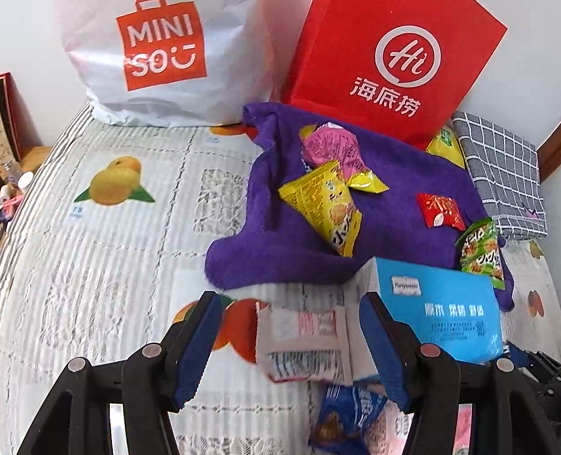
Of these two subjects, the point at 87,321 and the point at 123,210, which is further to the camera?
the point at 123,210

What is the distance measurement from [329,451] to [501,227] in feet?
1.306

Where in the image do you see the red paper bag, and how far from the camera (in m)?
[393,52], 0.243 m

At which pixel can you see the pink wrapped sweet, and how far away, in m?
[331,145], 0.258 m

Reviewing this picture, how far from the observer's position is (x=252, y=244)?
0.642 feet

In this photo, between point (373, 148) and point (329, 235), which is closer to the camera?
point (329, 235)

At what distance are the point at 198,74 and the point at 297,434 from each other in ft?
1.068

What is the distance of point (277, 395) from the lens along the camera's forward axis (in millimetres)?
171

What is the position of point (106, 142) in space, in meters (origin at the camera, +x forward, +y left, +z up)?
(0.258, 0.201, 0.098)

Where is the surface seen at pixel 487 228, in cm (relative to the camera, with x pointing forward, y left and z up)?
(24.9, -23.8, -0.2)

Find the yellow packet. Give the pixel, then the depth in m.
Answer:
(326, 207), 0.232 m

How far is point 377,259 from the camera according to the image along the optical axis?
19.3 cm

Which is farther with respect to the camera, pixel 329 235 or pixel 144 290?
pixel 329 235

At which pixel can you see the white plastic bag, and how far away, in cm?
[162, 30], 19.1 cm

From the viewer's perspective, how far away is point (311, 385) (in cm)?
18.2

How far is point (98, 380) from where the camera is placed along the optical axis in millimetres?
62

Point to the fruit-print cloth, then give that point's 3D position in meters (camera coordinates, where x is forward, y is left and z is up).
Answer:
(118, 274), at (0.189, 0.131, -0.038)

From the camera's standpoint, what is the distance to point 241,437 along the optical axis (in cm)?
14.7

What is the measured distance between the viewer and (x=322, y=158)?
0.242 m

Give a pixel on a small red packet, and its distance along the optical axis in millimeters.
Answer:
(440, 210), 302 millimeters

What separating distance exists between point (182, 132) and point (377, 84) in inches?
9.44

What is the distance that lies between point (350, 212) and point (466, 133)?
32.8 centimetres

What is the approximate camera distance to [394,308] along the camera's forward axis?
169mm
